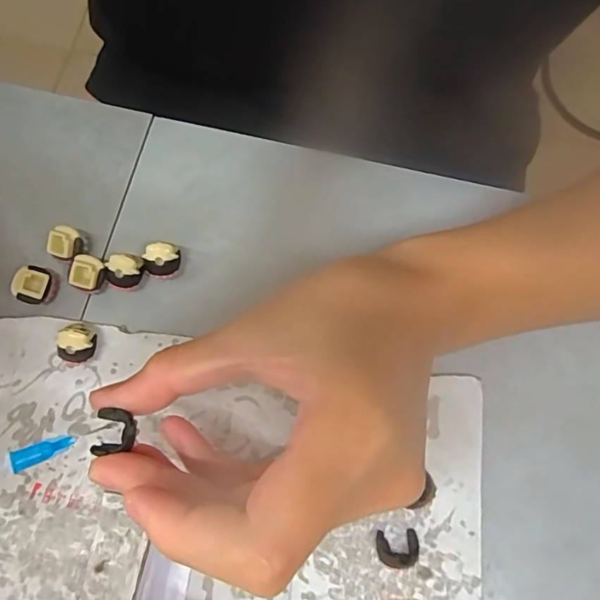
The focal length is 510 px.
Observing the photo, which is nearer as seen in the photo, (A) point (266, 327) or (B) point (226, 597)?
(A) point (266, 327)

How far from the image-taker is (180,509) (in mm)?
122

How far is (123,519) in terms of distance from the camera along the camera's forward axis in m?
0.19

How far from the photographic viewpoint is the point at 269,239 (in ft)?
0.78

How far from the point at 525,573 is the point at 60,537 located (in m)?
0.18

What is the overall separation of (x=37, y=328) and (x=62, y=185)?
0.235 feet

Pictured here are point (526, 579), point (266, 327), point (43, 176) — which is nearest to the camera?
point (266, 327)

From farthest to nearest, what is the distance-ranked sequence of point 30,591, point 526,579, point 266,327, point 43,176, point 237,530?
point 43,176 → point 526,579 → point 30,591 → point 266,327 → point 237,530

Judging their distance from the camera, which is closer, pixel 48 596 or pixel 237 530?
pixel 237 530

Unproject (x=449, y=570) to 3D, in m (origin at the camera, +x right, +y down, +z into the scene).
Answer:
(0.053, 0.101, 0.206)

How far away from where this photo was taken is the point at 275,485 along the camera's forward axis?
0.390ft

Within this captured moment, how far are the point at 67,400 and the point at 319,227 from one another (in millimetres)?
135

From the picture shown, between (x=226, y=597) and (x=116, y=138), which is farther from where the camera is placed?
(x=116, y=138)

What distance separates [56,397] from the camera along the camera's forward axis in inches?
8.06

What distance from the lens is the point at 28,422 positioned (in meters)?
0.20

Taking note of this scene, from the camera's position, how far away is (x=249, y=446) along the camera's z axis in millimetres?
209

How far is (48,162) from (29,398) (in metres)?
0.11

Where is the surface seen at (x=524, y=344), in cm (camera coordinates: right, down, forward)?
(9.3, 1.8, 23.2)

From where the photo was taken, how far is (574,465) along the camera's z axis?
22.4 centimetres

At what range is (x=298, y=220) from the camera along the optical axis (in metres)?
0.24

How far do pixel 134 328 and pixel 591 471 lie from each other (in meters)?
0.20

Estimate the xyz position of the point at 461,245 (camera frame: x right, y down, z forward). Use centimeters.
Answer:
(5.6, -2.1, 19.0)

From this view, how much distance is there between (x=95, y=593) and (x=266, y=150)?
200 mm
